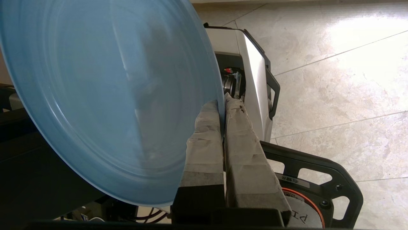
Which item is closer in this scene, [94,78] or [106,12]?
[106,12]

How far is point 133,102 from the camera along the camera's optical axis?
195 mm

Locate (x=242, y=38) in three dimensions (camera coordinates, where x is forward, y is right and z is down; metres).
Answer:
(0.807, 0.144, -0.304)

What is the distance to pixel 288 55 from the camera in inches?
38.38

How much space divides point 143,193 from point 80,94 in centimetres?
11.2

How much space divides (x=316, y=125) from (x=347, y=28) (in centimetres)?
45.6

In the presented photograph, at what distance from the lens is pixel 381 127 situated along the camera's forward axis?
92.8 centimetres

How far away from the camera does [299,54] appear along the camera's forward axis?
955 millimetres

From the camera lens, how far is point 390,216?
3.471ft

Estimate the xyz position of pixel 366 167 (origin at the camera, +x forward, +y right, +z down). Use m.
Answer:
(1.016, 0.805, 0.259)

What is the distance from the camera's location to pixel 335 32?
34.23 inches

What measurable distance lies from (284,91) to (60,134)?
3.326 feet

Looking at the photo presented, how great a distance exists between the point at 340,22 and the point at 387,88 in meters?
0.348

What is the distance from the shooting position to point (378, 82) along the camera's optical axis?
87.5cm

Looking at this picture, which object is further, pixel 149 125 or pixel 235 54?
pixel 235 54

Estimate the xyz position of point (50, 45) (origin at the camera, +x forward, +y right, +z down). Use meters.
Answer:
(0.171, -0.131, -0.060)

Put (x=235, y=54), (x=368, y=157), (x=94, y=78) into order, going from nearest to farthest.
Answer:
(x=94, y=78) → (x=235, y=54) → (x=368, y=157)

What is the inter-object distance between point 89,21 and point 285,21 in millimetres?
958

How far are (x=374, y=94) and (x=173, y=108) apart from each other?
1057 millimetres

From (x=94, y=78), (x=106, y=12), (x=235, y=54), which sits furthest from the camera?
(x=235, y=54)

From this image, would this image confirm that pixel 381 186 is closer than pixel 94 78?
No

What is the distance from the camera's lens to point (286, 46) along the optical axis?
0.963 metres

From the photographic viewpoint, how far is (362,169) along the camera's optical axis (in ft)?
3.365
